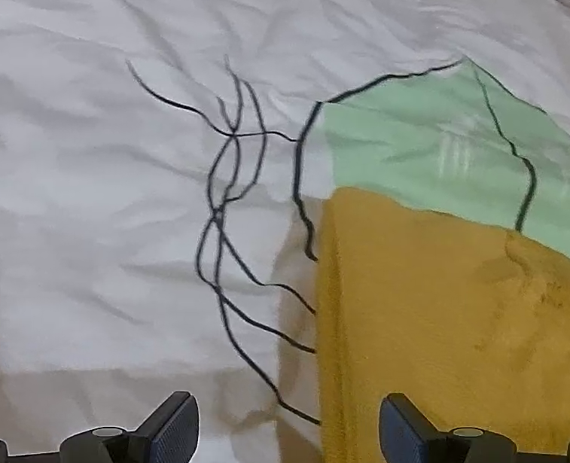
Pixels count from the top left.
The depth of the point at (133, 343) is 19.4 cm.
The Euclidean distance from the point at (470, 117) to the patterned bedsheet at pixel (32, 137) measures 26.5 cm.
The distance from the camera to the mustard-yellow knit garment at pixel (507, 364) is 22.3 cm.
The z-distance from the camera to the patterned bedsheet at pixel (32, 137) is 24.1 cm.
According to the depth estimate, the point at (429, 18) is 41.6 cm from the camera.
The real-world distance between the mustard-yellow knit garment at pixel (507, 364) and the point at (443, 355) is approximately 3.2 cm.
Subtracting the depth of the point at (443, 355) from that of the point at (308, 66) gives 11.8 cm.
